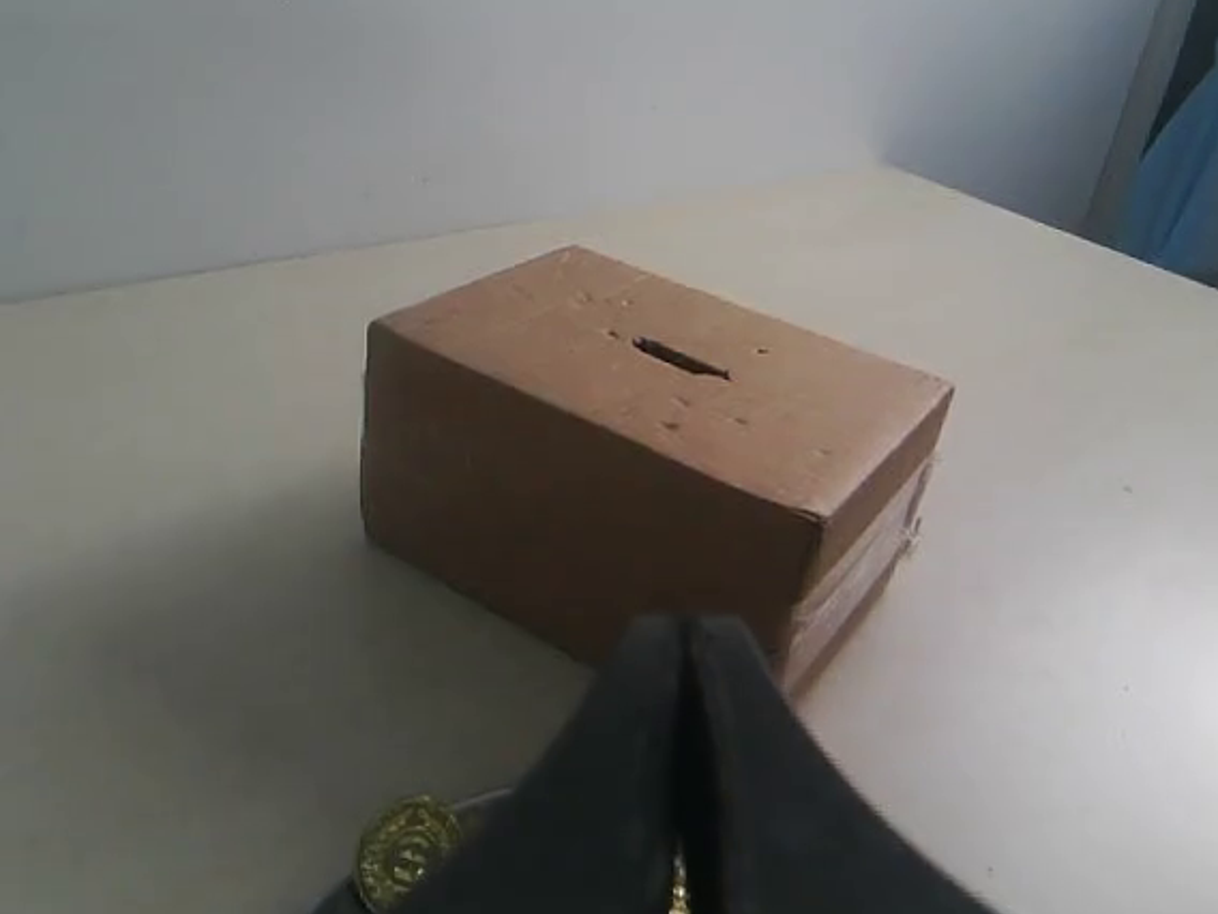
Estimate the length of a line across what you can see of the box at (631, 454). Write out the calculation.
Actual size ≈ 16.5 cm
Edge pixels: (562, 647), (691, 290)
Apparent size = √((691 − 562)² + (647 − 290)²) = 380 px
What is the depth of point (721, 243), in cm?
84.6
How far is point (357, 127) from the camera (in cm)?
69.0
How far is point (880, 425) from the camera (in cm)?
38.9
